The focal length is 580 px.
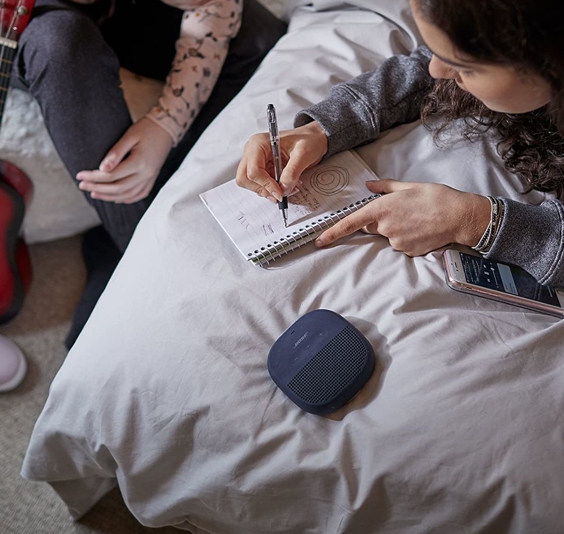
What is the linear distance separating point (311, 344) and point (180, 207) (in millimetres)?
275

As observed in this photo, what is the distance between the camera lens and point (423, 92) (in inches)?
34.7

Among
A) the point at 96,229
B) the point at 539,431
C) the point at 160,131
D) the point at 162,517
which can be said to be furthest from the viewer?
the point at 96,229

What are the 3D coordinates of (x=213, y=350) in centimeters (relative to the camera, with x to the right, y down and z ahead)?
(-8, 10, 68)

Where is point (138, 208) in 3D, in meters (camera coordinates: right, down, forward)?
(-0.27, -0.11, 1.10)

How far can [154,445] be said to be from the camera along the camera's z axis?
2.29 ft

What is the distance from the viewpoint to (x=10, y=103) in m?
1.10

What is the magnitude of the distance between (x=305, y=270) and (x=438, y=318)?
0.17 meters

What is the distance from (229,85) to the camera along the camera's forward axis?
1146 mm

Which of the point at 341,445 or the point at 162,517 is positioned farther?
the point at 162,517

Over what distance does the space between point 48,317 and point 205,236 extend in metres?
0.58

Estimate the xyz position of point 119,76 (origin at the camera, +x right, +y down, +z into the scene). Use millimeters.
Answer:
(-302, -353, 1081)

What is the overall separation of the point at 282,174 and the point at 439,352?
31cm

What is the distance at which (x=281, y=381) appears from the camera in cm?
66

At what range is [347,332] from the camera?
0.67 meters

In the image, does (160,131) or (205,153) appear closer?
(205,153)

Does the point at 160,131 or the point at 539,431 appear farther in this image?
the point at 160,131

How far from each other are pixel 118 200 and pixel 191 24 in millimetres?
341

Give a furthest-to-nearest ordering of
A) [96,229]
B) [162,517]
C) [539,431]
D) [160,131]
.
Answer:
[96,229] > [160,131] > [162,517] > [539,431]

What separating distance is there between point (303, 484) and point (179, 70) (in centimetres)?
76

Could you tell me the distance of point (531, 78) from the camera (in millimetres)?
563

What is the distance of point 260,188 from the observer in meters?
0.78

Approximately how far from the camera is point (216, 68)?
108cm
